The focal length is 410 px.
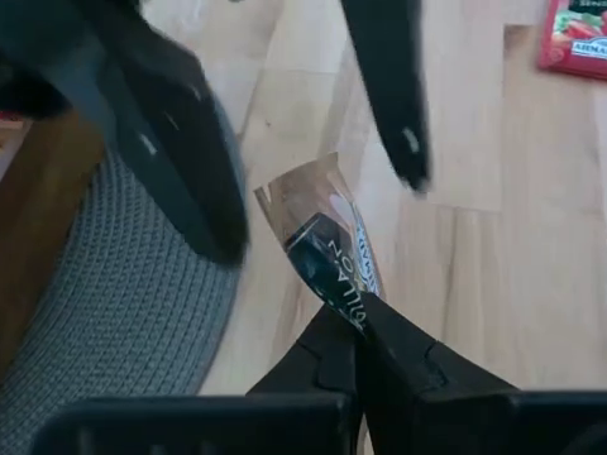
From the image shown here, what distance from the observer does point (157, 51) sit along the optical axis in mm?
123

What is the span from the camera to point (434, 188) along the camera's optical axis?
8.04 inches

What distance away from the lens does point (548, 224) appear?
0.189 metres

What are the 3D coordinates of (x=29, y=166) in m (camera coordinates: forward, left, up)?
(0.191, 0.127, 0.028)

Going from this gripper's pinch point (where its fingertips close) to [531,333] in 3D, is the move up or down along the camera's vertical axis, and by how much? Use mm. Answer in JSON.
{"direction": "down", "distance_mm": 24}

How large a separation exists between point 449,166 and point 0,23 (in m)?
0.185

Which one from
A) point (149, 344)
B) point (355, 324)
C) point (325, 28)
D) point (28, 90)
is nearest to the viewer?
point (355, 324)

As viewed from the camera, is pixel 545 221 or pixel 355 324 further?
pixel 545 221

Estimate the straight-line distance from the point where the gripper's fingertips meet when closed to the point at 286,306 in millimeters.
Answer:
83

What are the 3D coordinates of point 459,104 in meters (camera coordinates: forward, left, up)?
(0.225, -0.086, 0.068)

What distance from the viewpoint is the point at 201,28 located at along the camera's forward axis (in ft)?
0.906

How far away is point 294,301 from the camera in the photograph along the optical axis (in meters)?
0.189

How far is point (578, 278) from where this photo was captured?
0.580ft

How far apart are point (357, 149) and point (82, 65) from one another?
0.144 m

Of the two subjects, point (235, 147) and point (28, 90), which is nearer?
point (28, 90)

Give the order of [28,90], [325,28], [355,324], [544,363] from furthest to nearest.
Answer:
[325,28] → [544,363] → [28,90] → [355,324]

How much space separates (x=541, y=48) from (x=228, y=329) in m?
0.231

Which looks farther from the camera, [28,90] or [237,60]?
[237,60]

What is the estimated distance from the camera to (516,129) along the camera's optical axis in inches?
8.41

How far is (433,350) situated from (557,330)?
13.1 centimetres

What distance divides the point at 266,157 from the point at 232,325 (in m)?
0.092

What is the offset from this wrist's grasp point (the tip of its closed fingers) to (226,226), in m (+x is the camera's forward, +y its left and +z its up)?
(0.008, 0.034, 0.020)

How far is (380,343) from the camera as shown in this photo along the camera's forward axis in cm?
7.6

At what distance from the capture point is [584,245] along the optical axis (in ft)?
0.600

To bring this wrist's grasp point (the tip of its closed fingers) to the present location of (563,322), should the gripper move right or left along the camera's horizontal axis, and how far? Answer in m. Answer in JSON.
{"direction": "right", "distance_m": 0.098}

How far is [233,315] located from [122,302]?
0.057 meters

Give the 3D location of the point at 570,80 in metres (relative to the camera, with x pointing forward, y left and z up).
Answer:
(0.223, -0.148, 0.082)
